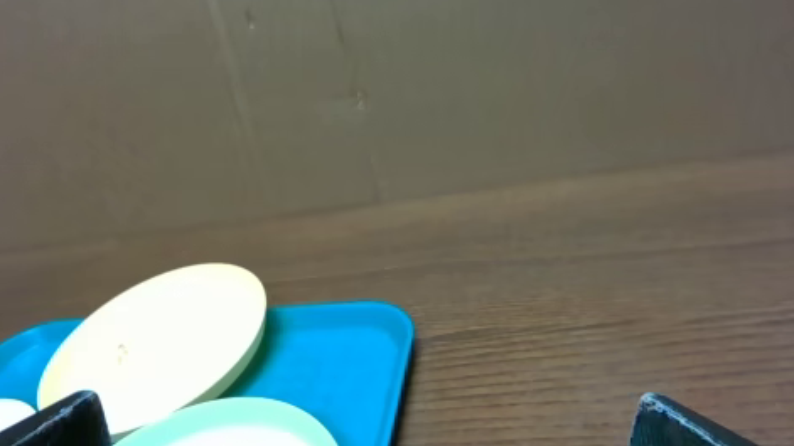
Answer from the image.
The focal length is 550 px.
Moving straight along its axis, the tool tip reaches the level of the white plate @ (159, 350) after 0.300 m.
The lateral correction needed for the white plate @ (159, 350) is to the left.
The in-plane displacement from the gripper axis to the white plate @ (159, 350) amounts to 0.176 m to the left and 0.219 m down.
